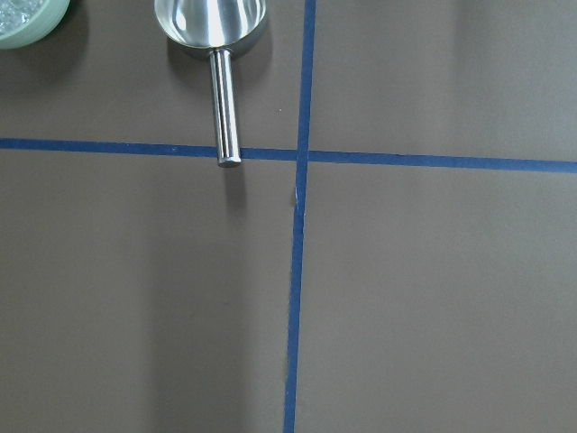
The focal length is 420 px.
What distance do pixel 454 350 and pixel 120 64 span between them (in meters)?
0.40

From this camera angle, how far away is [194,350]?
0.38 meters

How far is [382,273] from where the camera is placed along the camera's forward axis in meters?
0.38

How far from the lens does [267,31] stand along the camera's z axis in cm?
38.3

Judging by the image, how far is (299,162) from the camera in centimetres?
38.0

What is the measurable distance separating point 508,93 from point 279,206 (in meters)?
0.23

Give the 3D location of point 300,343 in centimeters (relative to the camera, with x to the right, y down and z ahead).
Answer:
(1.0, 11.6, 37.7)

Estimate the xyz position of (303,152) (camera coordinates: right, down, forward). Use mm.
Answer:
(13, -58, 380)

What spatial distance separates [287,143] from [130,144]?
0.14 m

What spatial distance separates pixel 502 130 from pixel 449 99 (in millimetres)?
55

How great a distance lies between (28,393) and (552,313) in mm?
481

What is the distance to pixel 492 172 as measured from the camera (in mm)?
375

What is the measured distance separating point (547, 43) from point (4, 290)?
547mm

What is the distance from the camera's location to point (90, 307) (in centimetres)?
38.2

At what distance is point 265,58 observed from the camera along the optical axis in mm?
382

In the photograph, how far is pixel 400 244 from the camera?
37.6cm

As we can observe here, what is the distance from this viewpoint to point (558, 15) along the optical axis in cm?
37.7

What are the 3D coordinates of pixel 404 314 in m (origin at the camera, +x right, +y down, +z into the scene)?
(0.103, 0.089, 0.375)
